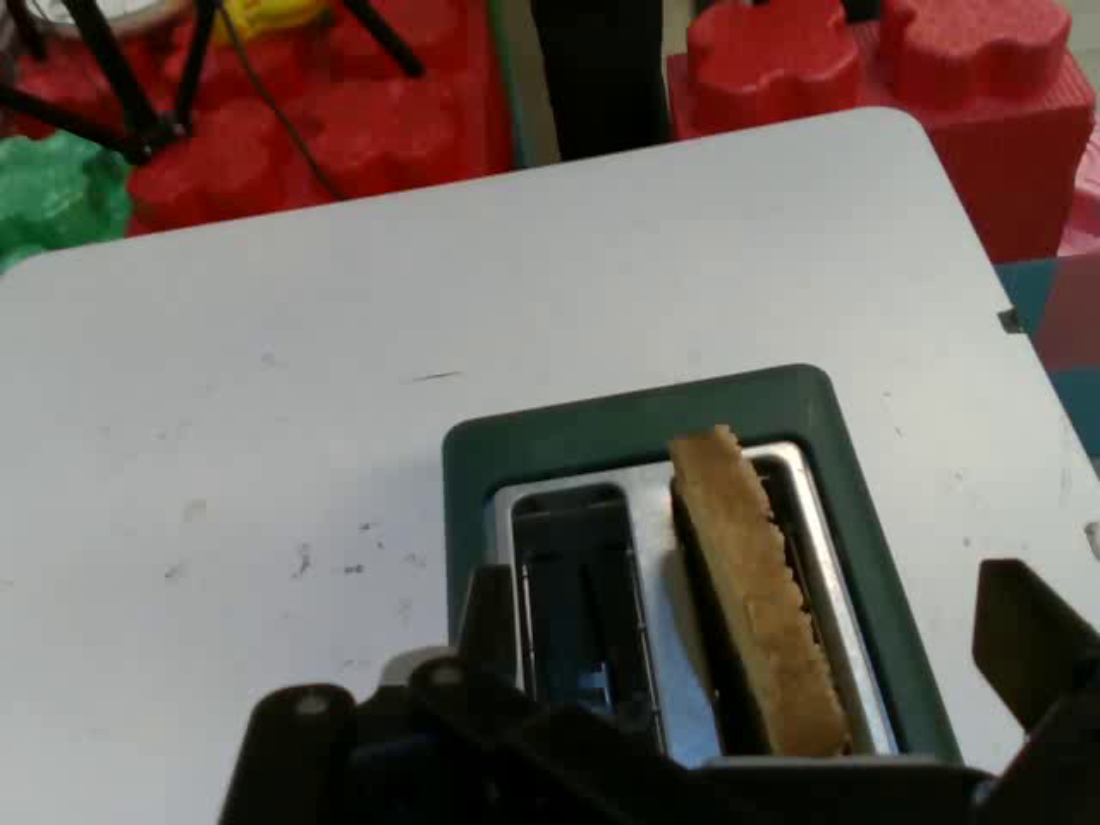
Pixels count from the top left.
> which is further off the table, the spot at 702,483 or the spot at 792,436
the spot at 702,483
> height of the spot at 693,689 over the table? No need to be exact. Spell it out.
sixteen centimetres
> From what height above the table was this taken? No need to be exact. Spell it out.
forty-two centimetres
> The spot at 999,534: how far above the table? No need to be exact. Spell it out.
zero centimetres
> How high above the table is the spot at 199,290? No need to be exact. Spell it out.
zero centimetres
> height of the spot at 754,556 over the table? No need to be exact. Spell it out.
twenty-one centimetres
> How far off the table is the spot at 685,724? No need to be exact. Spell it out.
sixteen centimetres
